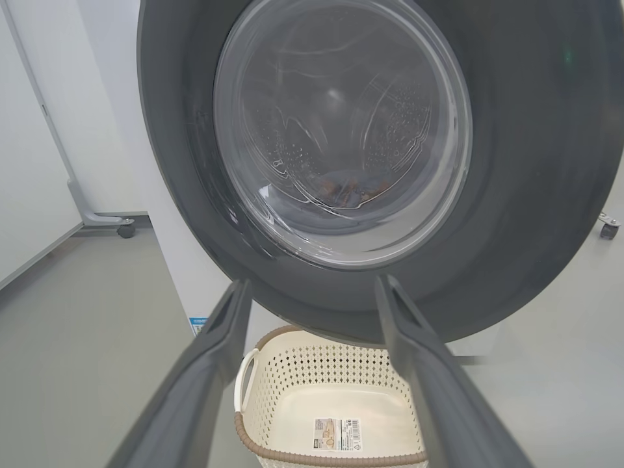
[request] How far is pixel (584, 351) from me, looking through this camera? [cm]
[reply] About 64.9 cm from the camera.
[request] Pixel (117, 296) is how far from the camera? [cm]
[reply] About 89.9 cm from the camera.
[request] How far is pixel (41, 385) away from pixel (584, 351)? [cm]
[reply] Looks like 116.3 cm.
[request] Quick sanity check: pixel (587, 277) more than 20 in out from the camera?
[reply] Yes
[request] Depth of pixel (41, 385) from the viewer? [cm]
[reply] 63.8 cm.
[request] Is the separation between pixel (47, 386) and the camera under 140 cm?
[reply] Yes
